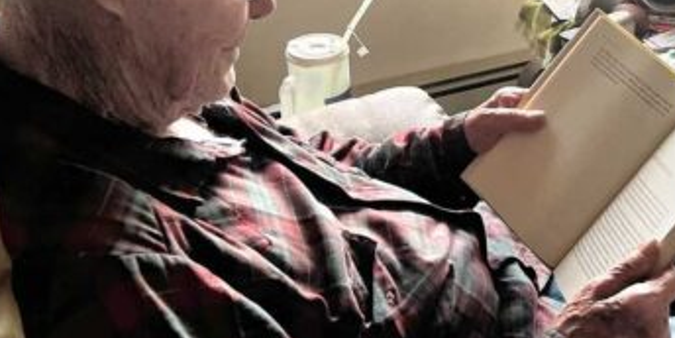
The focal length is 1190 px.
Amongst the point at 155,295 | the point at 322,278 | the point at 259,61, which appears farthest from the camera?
the point at 259,61

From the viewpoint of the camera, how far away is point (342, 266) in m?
1.17

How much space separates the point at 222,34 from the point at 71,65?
0.14 meters

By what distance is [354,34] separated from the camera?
2.55 m

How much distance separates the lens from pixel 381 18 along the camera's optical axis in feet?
8.43

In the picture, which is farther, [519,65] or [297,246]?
[519,65]

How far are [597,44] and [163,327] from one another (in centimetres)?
64

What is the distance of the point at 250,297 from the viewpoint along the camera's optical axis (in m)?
1.08

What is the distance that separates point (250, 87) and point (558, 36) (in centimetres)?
69

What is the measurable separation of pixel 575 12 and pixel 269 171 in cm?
113

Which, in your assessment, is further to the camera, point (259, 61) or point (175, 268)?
point (259, 61)

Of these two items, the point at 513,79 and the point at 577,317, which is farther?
the point at 513,79

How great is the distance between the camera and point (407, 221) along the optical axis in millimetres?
1333

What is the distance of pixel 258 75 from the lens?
252cm

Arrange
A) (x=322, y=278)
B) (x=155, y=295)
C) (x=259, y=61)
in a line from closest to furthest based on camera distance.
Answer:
(x=155, y=295) < (x=322, y=278) < (x=259, y=61)

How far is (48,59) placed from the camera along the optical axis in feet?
3.64

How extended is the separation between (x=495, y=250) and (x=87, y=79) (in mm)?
528

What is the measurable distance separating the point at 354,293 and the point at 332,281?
0.09 feet

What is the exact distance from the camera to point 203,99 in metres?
1.17

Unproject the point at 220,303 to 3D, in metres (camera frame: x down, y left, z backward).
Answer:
(0.11, 0.10, -1.01)

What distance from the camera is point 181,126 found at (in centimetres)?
126

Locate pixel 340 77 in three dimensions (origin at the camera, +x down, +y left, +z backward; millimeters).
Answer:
(-158, -6, -2080)

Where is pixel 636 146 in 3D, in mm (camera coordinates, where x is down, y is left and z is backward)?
(-25, -333, -1298)
